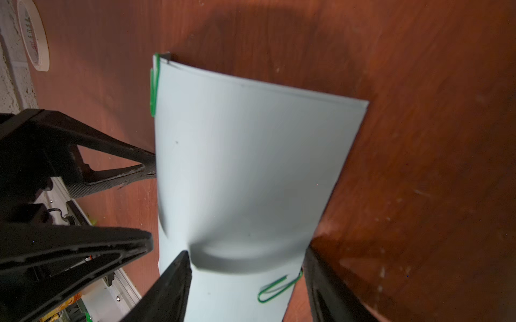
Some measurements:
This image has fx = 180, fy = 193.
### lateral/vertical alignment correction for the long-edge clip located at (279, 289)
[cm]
right by 1.7 cm and down by 2.4 cm

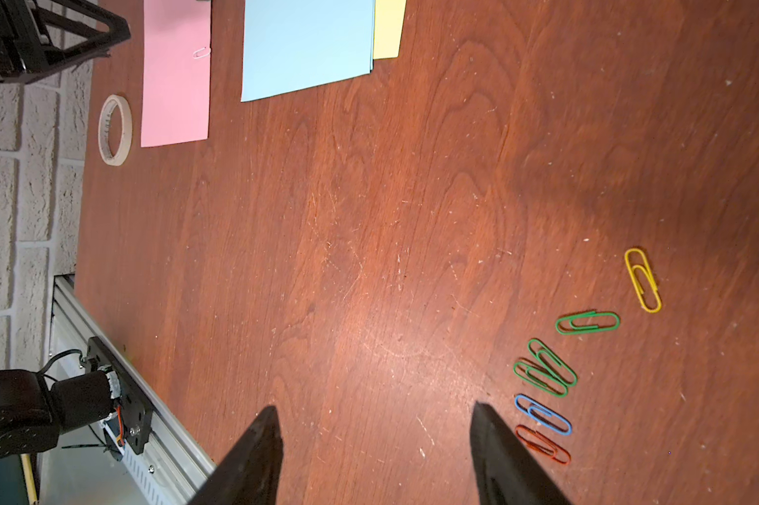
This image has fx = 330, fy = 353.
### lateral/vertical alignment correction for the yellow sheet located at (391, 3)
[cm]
right by 0.6 cm and up by 12.0 cm

